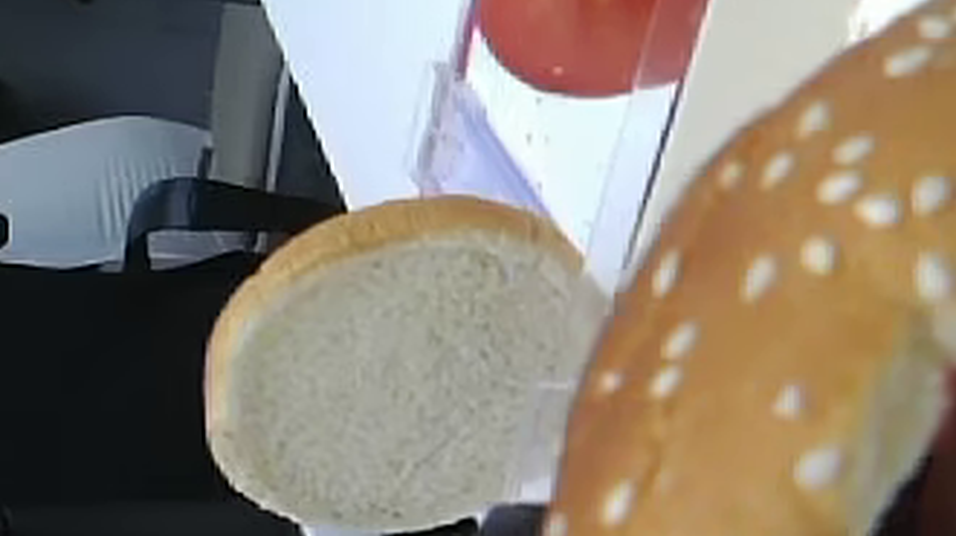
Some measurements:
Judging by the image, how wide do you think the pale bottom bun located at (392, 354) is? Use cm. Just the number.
6.9
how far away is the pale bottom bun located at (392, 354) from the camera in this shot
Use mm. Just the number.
288
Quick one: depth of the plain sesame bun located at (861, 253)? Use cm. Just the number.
7.9
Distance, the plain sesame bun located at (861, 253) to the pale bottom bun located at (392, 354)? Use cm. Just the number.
21.9
